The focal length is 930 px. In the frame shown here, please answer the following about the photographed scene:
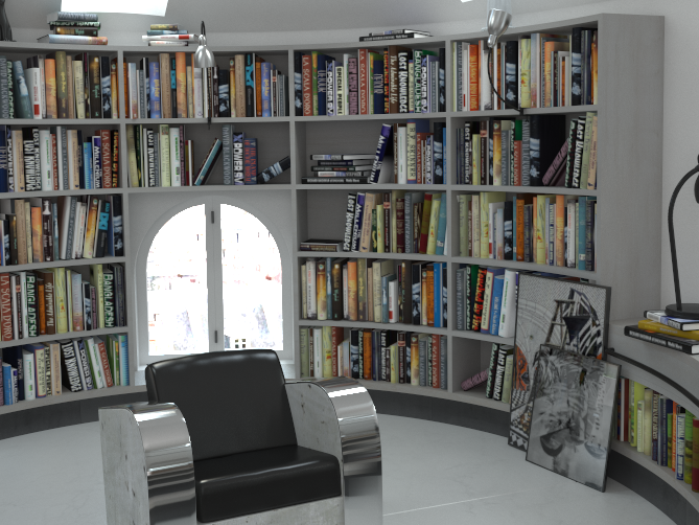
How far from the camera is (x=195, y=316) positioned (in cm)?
3039

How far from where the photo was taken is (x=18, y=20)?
4.97 m

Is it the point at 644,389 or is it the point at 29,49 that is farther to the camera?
the point at 29,49

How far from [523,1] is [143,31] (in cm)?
218

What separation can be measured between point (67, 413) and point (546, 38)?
3.18 m

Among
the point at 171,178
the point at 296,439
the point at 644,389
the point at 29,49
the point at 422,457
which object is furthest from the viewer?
the point at 171,178

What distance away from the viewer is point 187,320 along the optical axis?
3026cm

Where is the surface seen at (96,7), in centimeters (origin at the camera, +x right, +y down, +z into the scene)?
(-141, -142, 509)

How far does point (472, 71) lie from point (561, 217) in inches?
35.0

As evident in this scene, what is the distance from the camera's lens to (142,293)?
5650mm

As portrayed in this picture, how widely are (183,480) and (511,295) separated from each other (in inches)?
89.9

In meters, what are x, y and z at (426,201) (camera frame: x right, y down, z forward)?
(0.42, -0.33, 4.98)

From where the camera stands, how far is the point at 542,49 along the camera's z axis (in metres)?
4.40

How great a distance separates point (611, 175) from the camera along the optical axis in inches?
162

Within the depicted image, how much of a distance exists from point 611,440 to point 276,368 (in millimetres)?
1509

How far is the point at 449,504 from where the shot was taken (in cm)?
392

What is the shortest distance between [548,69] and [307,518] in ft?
7.91

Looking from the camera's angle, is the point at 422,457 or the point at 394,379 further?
the point at 394,379

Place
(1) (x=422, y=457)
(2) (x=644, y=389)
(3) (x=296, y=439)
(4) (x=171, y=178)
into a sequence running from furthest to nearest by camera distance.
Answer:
(4) (x=171, y=178)
(1) (x=422, y=457)
(2) (x=644, y=389)
(3) (x=296, y=439)

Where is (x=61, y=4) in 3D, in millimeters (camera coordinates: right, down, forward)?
(-1568, -1400, 4960)

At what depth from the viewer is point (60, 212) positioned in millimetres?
5076

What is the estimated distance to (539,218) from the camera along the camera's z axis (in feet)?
14.9

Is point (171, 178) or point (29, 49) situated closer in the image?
point (29, 49)
